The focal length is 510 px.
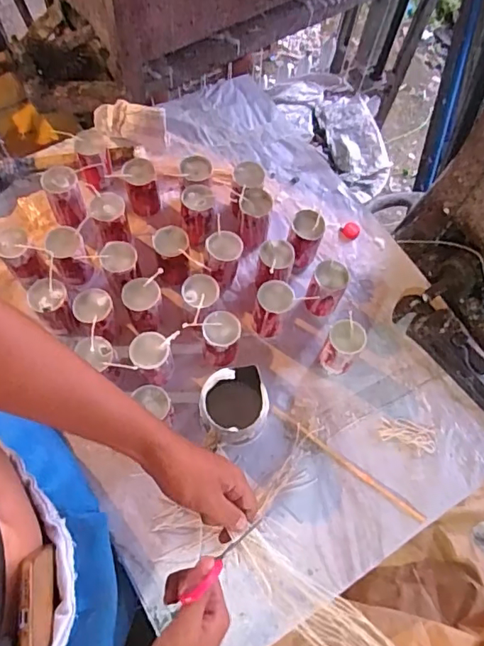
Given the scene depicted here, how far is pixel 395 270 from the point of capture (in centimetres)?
82.4

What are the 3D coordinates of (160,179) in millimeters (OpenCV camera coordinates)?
(-137, -238, 847)

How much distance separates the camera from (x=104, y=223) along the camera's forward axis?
73.1cm

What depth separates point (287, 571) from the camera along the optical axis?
53.0 cm

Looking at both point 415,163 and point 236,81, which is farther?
point 415,163

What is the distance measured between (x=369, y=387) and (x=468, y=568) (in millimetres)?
343

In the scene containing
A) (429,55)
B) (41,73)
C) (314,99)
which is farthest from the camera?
(429,55)

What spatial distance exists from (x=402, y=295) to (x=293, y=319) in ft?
0.59

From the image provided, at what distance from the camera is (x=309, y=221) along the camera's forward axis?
758mm

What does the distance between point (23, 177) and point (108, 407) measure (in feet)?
1.77

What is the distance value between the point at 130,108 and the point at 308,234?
0.37m

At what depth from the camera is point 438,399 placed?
747mm

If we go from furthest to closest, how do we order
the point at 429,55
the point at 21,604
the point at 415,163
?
the point at 429,55
the point at 415,163
the point at 21,604

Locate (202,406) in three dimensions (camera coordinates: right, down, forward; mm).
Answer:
(-48, 102, 622)

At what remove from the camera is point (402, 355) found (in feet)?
2.53

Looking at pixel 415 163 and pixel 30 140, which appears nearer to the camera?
pixel 30 140

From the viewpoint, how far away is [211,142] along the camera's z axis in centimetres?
90.6

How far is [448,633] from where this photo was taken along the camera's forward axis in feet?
2.29

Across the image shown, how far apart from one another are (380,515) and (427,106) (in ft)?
5.50

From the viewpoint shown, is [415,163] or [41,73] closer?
[41,73]

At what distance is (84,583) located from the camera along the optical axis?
0.48 m

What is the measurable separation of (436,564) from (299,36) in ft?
6.07

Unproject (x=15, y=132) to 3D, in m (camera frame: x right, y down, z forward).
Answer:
(-0.415, -0.349, 0.931)
